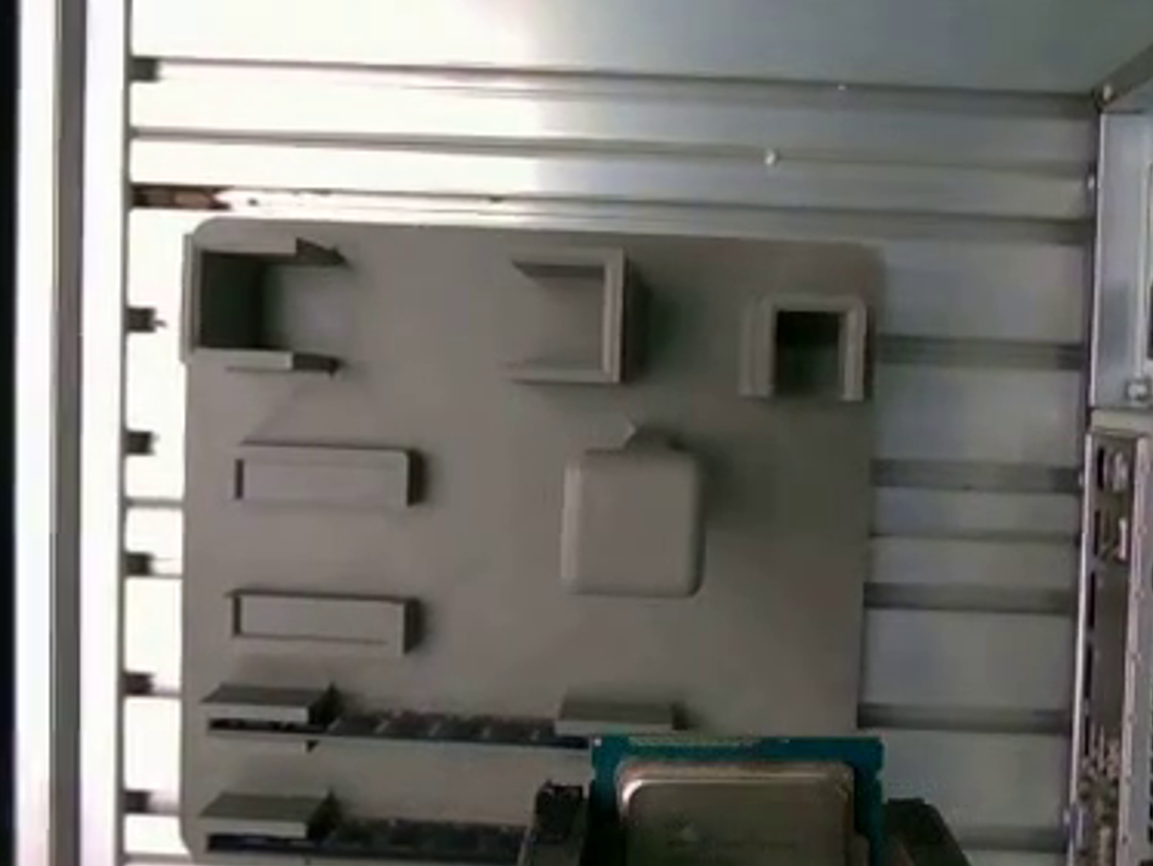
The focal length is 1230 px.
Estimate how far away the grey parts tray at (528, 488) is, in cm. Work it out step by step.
True span ≈ 21.6 cm
Edge pixels: (186, 537), (864, 553)
Span in the image = √((864 − 186)² + (553 − 537)²) = 678 px
Depth = focal length × true span / span in the image = 1230 × 21.6 / 678 = 39.2 cm
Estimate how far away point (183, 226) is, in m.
0.391
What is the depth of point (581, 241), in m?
0.388
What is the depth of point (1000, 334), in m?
0.390
